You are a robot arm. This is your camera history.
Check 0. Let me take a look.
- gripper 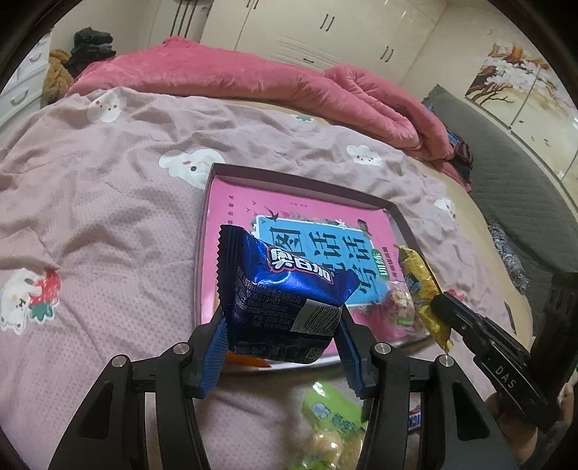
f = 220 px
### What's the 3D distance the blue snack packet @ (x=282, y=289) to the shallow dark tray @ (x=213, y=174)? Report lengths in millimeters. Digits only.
210

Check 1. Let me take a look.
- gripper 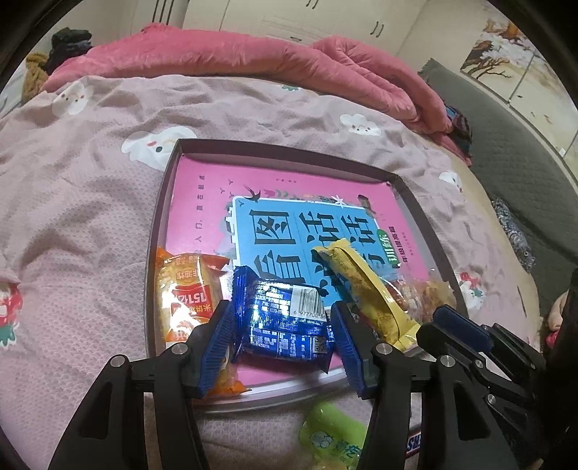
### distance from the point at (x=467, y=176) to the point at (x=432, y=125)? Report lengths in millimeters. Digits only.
311

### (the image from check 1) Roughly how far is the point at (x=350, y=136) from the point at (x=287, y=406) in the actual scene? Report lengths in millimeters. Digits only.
379

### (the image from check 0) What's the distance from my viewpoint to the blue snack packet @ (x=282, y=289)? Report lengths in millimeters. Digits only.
89

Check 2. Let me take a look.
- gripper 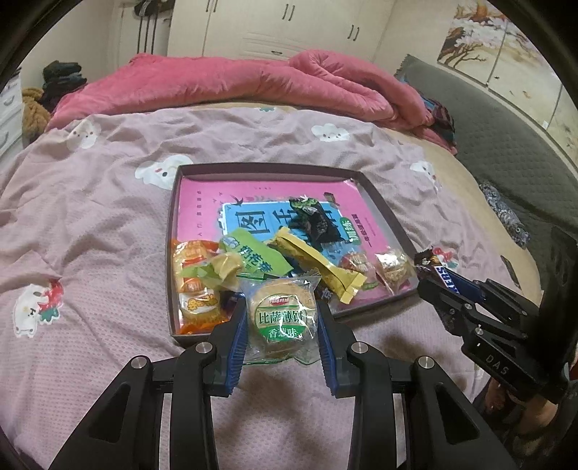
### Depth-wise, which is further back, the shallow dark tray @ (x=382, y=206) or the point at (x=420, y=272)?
shallow dark tray @ (x=382, y=206)

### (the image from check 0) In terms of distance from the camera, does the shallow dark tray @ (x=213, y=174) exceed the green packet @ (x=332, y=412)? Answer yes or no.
yes

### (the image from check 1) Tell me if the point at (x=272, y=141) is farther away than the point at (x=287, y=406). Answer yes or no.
yes

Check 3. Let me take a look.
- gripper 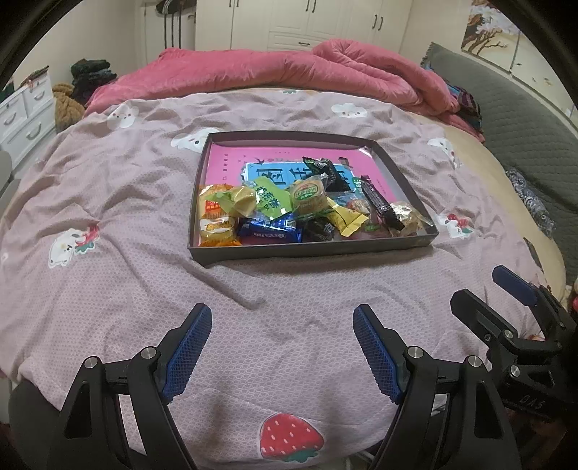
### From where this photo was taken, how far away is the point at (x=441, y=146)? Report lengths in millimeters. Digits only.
413

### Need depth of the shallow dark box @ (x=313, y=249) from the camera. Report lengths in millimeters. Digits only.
219

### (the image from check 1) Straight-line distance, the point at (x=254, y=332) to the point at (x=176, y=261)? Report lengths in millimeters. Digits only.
66

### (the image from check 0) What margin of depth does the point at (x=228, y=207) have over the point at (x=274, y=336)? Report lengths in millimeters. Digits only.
147

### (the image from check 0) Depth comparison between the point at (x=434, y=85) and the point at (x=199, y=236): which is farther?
point at (x=434, y=85)

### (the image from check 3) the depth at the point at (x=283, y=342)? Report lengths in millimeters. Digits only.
184

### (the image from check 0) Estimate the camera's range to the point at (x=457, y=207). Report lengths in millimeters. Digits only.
704

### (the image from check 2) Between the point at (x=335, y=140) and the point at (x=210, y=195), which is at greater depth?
point at (x=335, y=140)

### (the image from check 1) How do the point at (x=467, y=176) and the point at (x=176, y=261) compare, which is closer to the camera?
point at (x=176, y=261)

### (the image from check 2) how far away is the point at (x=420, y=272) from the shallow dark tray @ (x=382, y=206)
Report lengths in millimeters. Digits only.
194

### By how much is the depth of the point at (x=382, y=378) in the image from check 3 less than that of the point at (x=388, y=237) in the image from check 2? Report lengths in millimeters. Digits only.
241

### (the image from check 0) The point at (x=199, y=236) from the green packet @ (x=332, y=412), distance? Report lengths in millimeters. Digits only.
194

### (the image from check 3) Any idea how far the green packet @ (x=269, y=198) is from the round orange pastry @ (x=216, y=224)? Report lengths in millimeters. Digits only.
62

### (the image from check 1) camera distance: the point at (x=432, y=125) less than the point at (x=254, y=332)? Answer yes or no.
no

